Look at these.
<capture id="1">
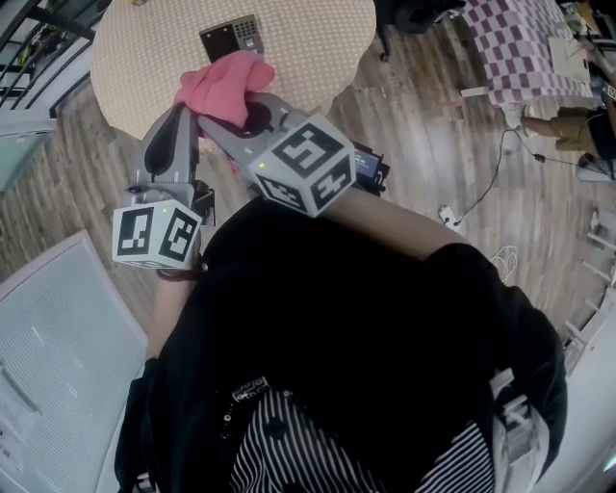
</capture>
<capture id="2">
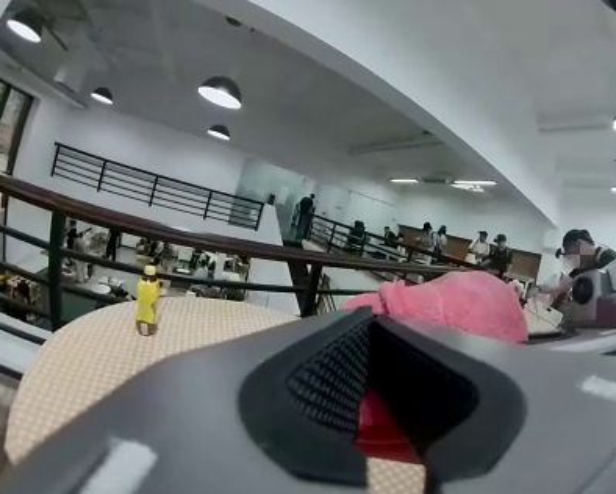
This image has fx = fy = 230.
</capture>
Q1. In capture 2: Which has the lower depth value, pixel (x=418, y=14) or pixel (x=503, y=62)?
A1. Pixel (x=418, y=14)

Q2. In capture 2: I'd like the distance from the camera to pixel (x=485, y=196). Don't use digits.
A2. Five hundred ninety-five centimetres

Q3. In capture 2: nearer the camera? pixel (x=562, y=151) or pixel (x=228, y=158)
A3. Pixel (x=562, y=151)

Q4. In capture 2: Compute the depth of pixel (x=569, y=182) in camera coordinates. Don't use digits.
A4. Three hundred ninety centimetres

